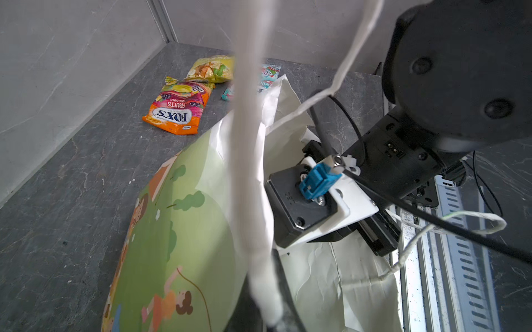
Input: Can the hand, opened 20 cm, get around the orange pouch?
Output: yes
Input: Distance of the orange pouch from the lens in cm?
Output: around 45.3 cm
